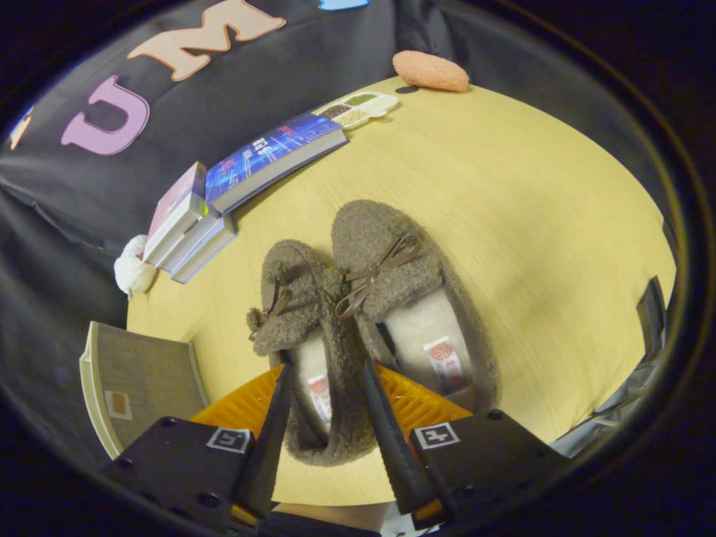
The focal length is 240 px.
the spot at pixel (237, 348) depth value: 0.271 m
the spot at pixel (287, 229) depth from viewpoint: 0.332 m
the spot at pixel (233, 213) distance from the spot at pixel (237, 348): 0.292 m
